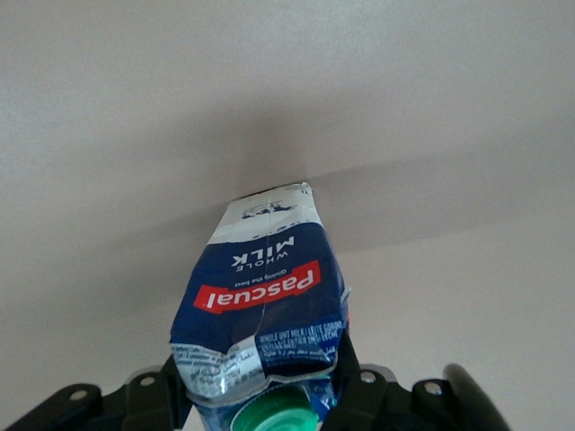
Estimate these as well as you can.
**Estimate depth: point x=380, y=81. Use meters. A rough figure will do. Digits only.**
0.27

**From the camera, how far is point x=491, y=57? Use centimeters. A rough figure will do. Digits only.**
26

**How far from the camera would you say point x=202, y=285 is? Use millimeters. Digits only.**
163

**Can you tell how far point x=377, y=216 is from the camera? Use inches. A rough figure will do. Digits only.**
12

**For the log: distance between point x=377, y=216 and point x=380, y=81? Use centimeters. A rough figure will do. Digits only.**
12

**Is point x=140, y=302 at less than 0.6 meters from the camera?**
Yes.

